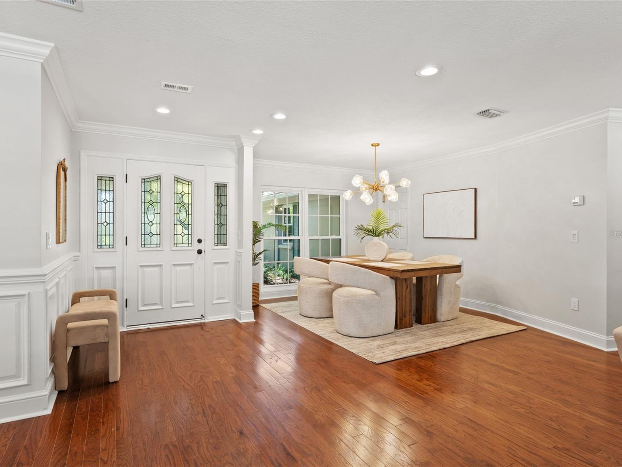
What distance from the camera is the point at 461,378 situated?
305cm

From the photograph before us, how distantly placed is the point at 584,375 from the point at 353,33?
10.9 ft

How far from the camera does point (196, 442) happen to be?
209 centimetres

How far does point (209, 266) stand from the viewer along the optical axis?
482 cm

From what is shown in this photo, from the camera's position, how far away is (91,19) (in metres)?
2.09

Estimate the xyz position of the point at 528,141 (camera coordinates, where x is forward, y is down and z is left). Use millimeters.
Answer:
(4745, -1183, -2804)

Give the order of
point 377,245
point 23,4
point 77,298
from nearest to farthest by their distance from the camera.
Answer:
point 23,4
point 77,298
point 377,245

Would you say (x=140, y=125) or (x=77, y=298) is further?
(x=140, y=125)

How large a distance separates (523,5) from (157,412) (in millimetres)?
3341

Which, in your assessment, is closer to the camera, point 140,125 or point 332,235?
point 140,125

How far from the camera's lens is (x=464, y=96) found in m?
3.35

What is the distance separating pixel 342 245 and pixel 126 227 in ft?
13.4

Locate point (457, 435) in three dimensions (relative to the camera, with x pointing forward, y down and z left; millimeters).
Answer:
(2204, 1218, -881)

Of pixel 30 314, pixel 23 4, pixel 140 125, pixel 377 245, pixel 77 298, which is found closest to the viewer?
pixel 23 4

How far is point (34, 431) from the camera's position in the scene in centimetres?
217

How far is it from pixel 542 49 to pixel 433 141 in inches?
100.0

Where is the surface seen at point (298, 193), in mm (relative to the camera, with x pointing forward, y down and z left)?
(6753, -751, 247)

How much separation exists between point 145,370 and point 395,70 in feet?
10.6

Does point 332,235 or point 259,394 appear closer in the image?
point 259,394

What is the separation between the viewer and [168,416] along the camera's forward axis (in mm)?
2365

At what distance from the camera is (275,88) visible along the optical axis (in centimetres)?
313

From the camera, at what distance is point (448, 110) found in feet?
12.3

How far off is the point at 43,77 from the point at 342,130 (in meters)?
3.00
